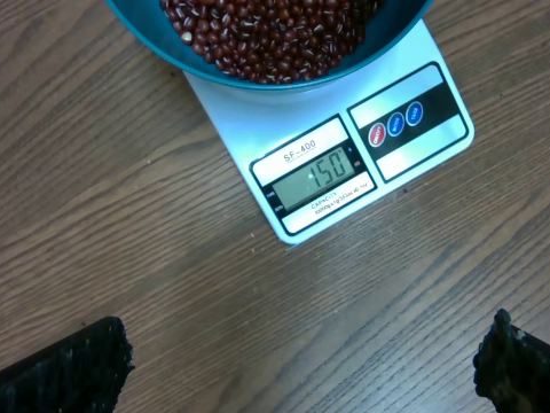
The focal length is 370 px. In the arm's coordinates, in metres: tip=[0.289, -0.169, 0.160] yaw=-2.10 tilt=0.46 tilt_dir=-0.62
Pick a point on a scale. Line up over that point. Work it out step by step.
Scale: pixel (338, 145)
Going straight down, the gripper lands at: (300, 257)
Gap right in the image ≈ 0.024 m
Gap up in the image ≈ 0.076 m
Image right, in the arm's axes = (cos(yaw), sin(yaw)) = (cos(-2.10), sin(-2.10)) = (-0.505, -0.863)
Image up, in the arm's axes = (-sin(yaw), cos(yaw)) = (0.863, -0.505)
Move = gap right * image right + gap up * image up = 0.024 * (-0.505, -0.863) + 0.076 * (0.863, -0.505) = (0.053, -0.059) m
New position = tip + move = (0.289, -0.169) + (0.053, -0.059) = (0.342, -0.228) m
Length of the move = sqrt(0.053^2 + (-0.059)^2) = 0.079 m
Already lined up (within 0.02 m)? 0.079 >= 0.02, so no
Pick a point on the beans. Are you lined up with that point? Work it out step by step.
Beans: pixel (253, 28)
Going straight down, the gripper lands at: (300, 257)
Gap right in the image ≈ -0.028 m
Gap up in the image ≈ 0.132 m
Image right, in the arm's axes = (cos(yaw), sin(yaw)) = (cos(-2.10), sin(-2.10)) = (-0.505, -0.863)
Image up, in the arm's axes = (-sin(yaw), cos(yaw)) = (0.863, -0.505)
Move = gap right * image right + gap up * image up = -0.028 * (-0.505, -0.863) + 0.132 * (0.863, -0.505) = (0.128, -0.042) m
New position = tip + move = (0.289, -0.169) + (0.128, -0.042) = (0.417, -0.211) m
Length of the move = sqrt(0.128^2 + (-0.042)^2) = 0.135 m
Lined up (within 0.02 m)? 0.135 >= 0.02, so no
